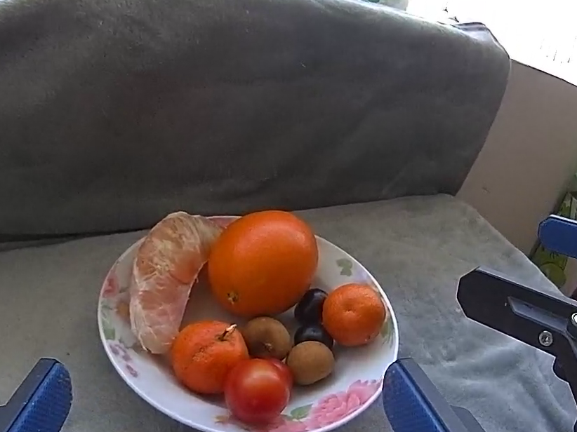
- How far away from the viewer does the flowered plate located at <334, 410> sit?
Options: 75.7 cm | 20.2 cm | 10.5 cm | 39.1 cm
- 20.2 cm
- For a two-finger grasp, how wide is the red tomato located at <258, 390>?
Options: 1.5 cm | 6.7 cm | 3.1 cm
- 3.1 cm
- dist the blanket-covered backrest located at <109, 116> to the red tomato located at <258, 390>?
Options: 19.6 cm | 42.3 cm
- 19.6 cm
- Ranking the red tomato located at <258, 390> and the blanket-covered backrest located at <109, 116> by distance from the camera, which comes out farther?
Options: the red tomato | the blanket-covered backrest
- the blanket-covered backrest
